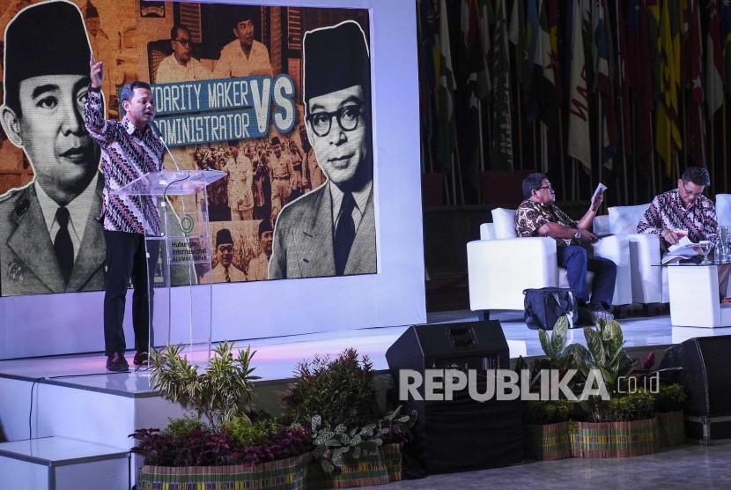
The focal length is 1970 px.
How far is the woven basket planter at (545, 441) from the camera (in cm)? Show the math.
Edges: (525, 441), (570, 441)
True size ≈ 18.4 cm
Size in the image = 570 - 525 = 45 px
Distance from the camera = focal length * true size / size in the image = 1970 * 18.4 / 45 = 805.5 cm
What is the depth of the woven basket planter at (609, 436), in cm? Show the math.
Edges: (570, 441), (658, 436)
True size ≈ 36.0 cm
Size in the image = sqrt((658 - 570)^2 + (441 - 436)^2) = 88 px
Distance from the camera = focal length * true size / size in the image = 1970 * 36.0 / 88 = 805.9 cm
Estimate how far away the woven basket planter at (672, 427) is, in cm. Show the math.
Edges: (669, 411), (674, 447)
True size ≈ 15.1 cm
Size in the image = sqrt((674 - 669)^2 + (447 - 411)^2) = 36 px
Distance from the camera = focal length * true size / size in the image = 1970 * 15.1 / 36 = 826.3 cm
